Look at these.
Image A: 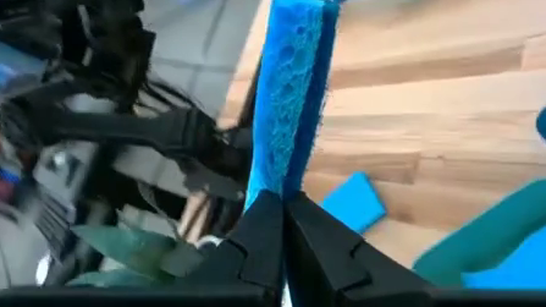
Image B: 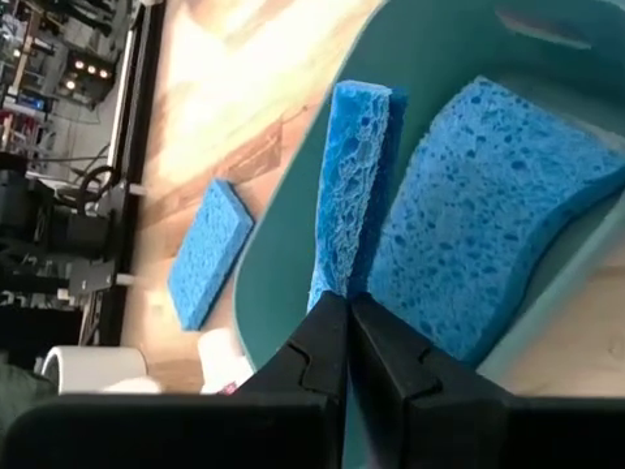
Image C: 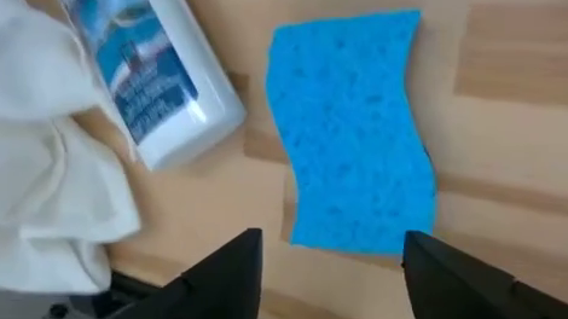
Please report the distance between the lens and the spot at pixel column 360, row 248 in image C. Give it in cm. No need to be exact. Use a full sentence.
The spot at pixel column 360, row 248 in image C sits 18 cm from the camera.

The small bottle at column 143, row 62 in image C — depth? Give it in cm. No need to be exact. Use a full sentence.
The camera is separated from the small bottle at column 143, row 62 in image C by 19 cm.

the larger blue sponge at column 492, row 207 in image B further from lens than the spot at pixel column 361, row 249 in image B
Yes.

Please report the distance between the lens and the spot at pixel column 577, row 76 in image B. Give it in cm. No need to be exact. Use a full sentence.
The distance between the lens and the spot at pixel column 577, row 76 in image B is 14 cm.

